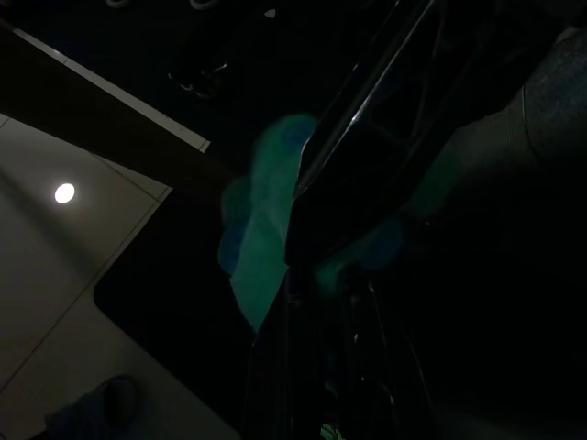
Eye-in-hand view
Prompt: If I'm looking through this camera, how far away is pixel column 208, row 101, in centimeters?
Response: 103.2

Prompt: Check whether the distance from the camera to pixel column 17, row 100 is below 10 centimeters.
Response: Nope.

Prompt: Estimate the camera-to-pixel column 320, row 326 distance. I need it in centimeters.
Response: 7.8

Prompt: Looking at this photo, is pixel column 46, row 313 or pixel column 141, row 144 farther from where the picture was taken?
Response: pixel column 46, row 313

